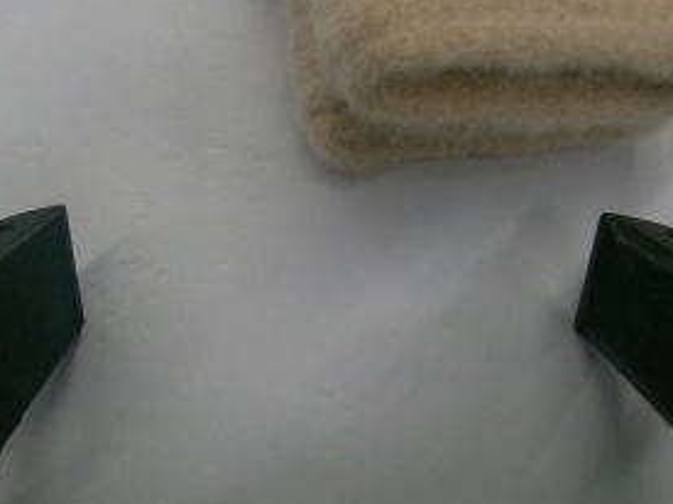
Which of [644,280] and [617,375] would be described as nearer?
[644,280]

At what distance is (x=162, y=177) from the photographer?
10.8cm

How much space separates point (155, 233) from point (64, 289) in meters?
0.025

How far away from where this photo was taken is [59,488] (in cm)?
8.4

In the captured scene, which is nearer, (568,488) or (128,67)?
(568,488)

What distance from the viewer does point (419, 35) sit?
8.0 cm

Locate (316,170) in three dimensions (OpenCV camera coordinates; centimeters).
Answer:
(-0.4, -1.7, 11.2)

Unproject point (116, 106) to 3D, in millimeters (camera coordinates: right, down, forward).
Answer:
(-49, -32, 113)

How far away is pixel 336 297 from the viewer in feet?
0.335

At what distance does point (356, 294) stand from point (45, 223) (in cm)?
5.6

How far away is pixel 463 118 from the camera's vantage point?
0.304 ft

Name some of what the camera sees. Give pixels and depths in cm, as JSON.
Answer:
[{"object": "tan glove", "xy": [515, 52], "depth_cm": 8.2}]

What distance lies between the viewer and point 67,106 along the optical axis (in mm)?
112

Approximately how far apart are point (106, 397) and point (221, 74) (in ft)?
0.241

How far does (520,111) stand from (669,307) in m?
0.039

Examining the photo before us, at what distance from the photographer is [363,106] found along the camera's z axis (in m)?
0.089

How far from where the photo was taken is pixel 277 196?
10.9 cm
